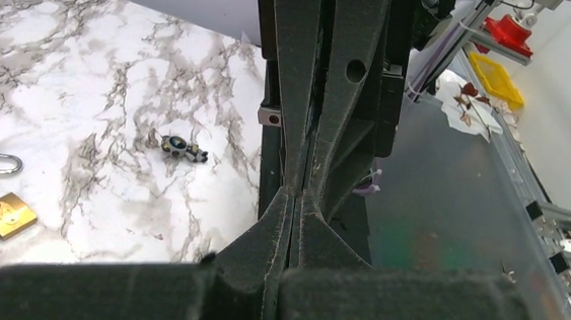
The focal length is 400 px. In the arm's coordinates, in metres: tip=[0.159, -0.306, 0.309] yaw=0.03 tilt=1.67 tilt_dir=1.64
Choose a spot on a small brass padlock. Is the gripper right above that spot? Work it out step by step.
Small brass padlock: at (7, 217)
Where the gripper would land: below the picture
Gap right in the picture ≈ -0.179 m
Gap up in the picture ≈ 0.120 m
Picture right, in the arm's axes = (cos(yaw), sin(yaw)) = (cos(0.03), sin(0.03)) = (1.000, 0.030)
Picture up, in the arm's axes = (-sin(yaw), cos(yaw)) = (-0.030, 1.000)
Move = gap right × picture right + gap up × picture up = -0.179 × (1.000, 0.030) + 0.120 × (-0.030, 1.000) = (-0.183, 0.115) m
Target = tip + move = (0.159, -0.306) + (-0.183, 0.115) = (-0.024, -0.191) m
Length of the move = √((-0.183)² + 0.115²) = 0.216 m
Lined up (within 0.02 m)? 0.216 ≥ 0.02, so no
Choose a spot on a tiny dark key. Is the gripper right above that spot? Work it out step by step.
Tiny dark key: at (182, 148)
Where the gripper would land: below the picture
Gap right in the picture ≈ -0.054 m
Gap up in the picture ≈ 0.257 m
Picture right, in the arm's axes = (cos(yaw), sin(yaw)) = (cos(0.03), sin(0.03)) = (1.000, 0.030)
Picture up, in the arm's axes = (-sin(yaw), cos(yaw)) = (-0.030, 1.000)
Move = gap right × picture right + gap up × picture up = -0.054 × (1.000, 0.030) + 0.257 × (-0.030, 1.000) = (-0.062, 0.255) m
Target = tip + move = (0.159, -0.306) + (-0.062, 0.255) = (0.097, -0.051) m
Length of the move = √((-0.062)² + 0.255²) = 0.262 m
Lined up (within 0.02 m)? 0.262 ≥ 0.02, so no
